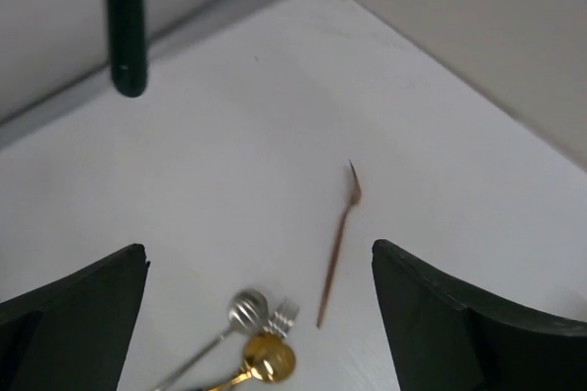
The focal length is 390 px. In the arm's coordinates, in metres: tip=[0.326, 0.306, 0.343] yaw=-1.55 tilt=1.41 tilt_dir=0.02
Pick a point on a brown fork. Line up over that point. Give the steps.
Brown fork: at (355, 196)
Spot straight below the gripper: (282, 366)
Gap right in the picture ~ 0.099 m
Gap up in the picture ~ 0.203 m
Picture right, in the arm's axes = (cos(yaw), sin(yaw)) = (cos(-1.55), sin(-1.55)) = (0.021, -1.000)
Picture up, in the arm's axes = (-sin(yaw), cos(yaw)) = (1.000, 0.021)
Move = gap right * picture right + gap up * picture up = 0.099 * (0.021, -1.000) + 0.203 * (1.000, 0.021) = (0.205, -0.095) m
Target = tip + move = (0.326, 0.306) + (0.205, -0.095) = (0.531, 0.211) m
Length of the move = sqrt(0.205**2 + (-0.095)**2) = 0.226 m
Already lined up (within 0.02 m)? 0.226 >= 0.02, so no
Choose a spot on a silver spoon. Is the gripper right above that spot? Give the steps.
Silver spoon: at (247, 313)
Spot straight below the gripper: (282, 366)
Gap right in the picture ~ -0.037 m
Gap up in the picture ~ 0.054 m
Picture right, in the arm's axes = (cos(yaw), sin(yaw)) = (cos(-1.55), sin(-1.55)) = (0.021, -1.000)
Picture up, in the arm's axes = (-sin(yaw), cos(yaw)) = (1.000, 0.021)
Move = gap right * picture right + gap up * picture up = -0.037 * (0.021, -1.000) + 0.054 * (1.000, 0.021) = (0.053, 0.038) m
Target = tip + move = (0.326, 0.306) + (0.053, 0.038) = (0.379, 0.344) m
Length of the move = sqrt(0.053**2 + 0.038**2) = 0.065 m
Lined up (within 0.02 m)? 0.065 >= 0.02, so no
